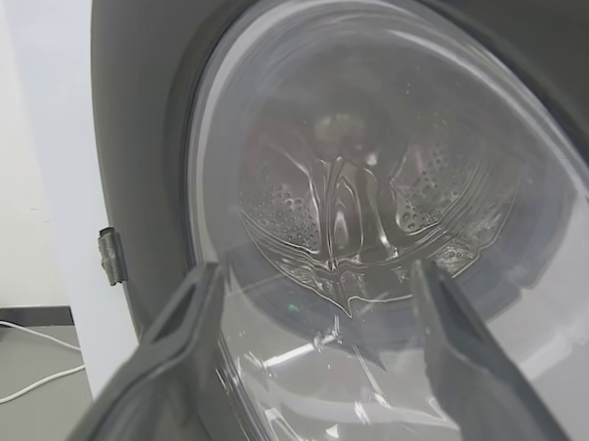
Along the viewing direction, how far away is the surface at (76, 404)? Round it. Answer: 0.91 m
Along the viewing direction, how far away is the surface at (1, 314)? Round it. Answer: 1.15 m
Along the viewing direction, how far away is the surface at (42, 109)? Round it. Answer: 0.40 m
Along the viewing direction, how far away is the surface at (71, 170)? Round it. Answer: 0.41 m
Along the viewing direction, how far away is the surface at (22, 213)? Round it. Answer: 1.07 m
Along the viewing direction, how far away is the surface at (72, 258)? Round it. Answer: 0.44 m
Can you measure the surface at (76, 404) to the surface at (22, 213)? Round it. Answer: 0.43 m
